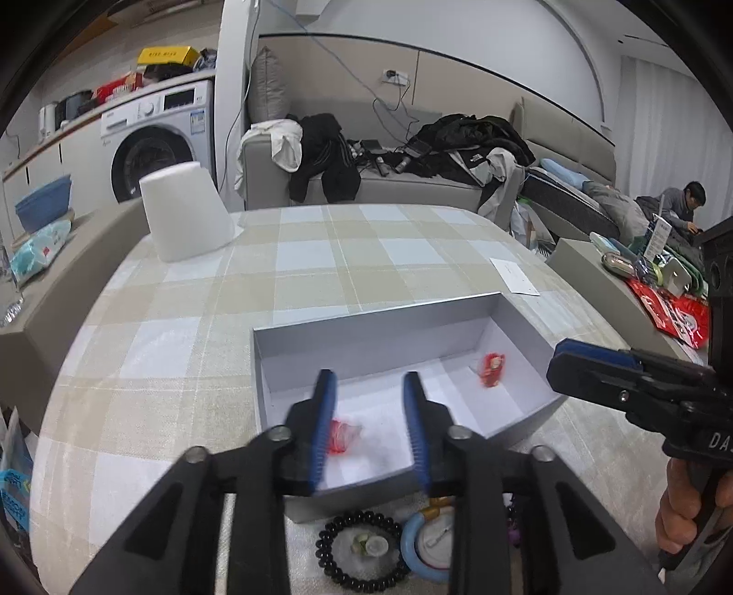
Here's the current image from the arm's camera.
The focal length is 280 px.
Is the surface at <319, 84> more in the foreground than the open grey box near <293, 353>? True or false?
false
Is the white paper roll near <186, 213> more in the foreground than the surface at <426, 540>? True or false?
false
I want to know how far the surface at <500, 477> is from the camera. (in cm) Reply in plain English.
From where the picture was taken, the surface at <500, 477> is about 5.7 centimetres away.
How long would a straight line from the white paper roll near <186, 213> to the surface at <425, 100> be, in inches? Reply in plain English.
Measured in 3D, the distance from the white paper roll near <186, 213> to the surface at <425, 100> is 71.7 inches.
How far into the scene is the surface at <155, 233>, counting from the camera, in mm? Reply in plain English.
The distance from the camera to the surface at <155, 233> is 284 millimetres.
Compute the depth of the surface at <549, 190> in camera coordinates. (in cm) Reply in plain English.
The surface at <549, 190> has a depth from the camera of 153.8 centimetres.
